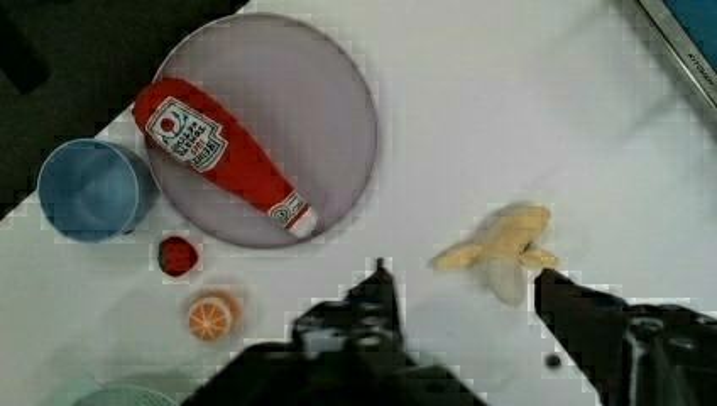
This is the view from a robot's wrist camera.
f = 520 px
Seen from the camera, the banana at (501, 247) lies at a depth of 56.9 cm.
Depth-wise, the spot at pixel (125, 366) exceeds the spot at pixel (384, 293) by 41.8 cm.
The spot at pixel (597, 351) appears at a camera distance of 14.1 cm.
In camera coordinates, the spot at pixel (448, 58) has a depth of 58.0 cm.
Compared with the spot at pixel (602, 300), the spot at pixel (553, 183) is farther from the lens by 44.3 cm.
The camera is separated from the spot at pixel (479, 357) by 57.5 cm.
